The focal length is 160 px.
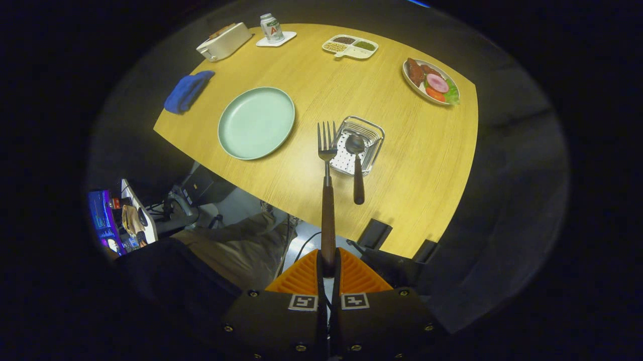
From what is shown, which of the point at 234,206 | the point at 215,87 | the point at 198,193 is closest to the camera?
the point at 215,87

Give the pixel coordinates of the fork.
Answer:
(328, 200)

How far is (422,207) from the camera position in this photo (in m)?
0.360

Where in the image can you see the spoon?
[356, 168]

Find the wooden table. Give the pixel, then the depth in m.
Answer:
(427, 166), 0.355 m

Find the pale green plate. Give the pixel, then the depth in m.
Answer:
(256, 122), 0.362 m

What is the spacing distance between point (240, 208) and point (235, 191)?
16.7 centimetres

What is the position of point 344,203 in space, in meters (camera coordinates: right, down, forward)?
(0.041, 0.042, 0.370)

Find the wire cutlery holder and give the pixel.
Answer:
(373, 133)

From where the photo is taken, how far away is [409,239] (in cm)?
36.7

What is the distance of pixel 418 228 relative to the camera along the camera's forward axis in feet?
1.193

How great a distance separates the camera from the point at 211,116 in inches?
14.56

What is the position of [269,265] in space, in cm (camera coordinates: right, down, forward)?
(-22.0, 34.9, 53.9)

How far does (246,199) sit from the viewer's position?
1.247 metres

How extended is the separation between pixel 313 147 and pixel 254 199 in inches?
41.66

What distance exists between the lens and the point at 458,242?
33.9 cm

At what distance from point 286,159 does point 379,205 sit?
24.6cm

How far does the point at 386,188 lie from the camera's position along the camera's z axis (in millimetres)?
363

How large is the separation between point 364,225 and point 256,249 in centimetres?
47.0

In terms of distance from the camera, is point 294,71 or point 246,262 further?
point 246,262

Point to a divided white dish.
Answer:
(350, 47)

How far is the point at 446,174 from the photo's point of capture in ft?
1.155
